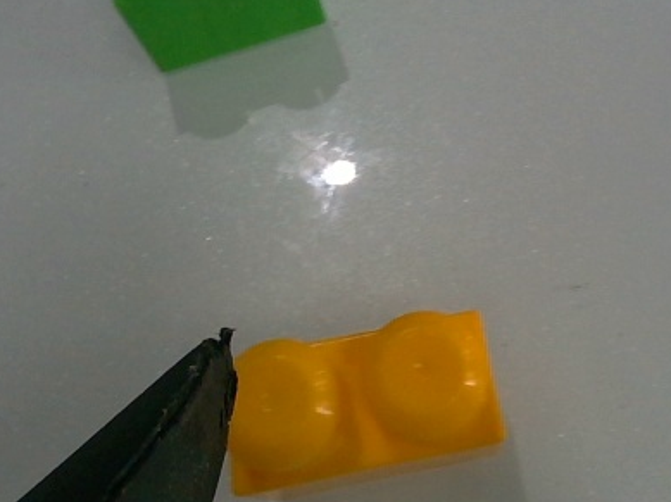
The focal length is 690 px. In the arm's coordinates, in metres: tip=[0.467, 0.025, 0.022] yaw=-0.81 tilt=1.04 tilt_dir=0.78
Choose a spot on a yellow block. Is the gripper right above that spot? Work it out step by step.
Yellow block: pixel (366, 402)
Going straight down, the gripper lands at: (477, 398)
Gap right in the image ≈ -0.024 m
Gap up in the image ≈ 0.001 m
Image right, in the arm's axes = (cos(yaw), sin(yaw)) = (cos(-0.81), sin(-0.81)) = (0.689, -0.724)
Image up, in the arm's axes = (-sin(yaw), cos(yaw)) = (0.724, 0.689)
Move = gap right * image right + gap up * image up = -0.024 * (0.689, -0.724) + 0.001 * (0.724, 0.689) = (-0.016, 0.018) m
New position = tip + move = (0.467, 0.025) + (-0.016, 0.018) = (0.451, 0.043) m
Length of the move = sqrt((-0.016)^2 + 0.018^2) = 0.024 m
Lined up (within 0.02 m)? 0.024 >= 0.02, so no
